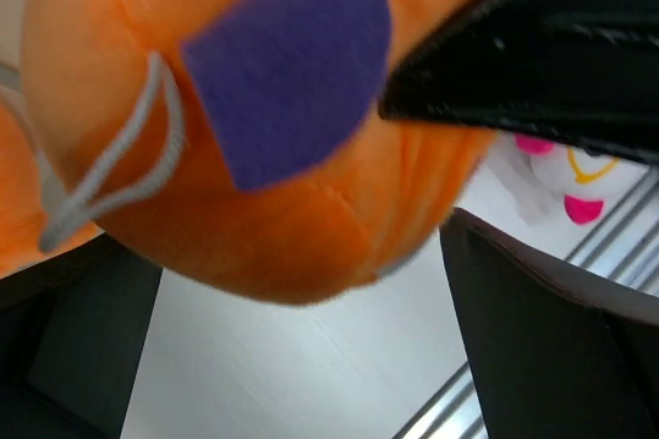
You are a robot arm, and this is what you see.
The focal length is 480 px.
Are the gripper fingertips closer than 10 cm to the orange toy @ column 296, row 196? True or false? true
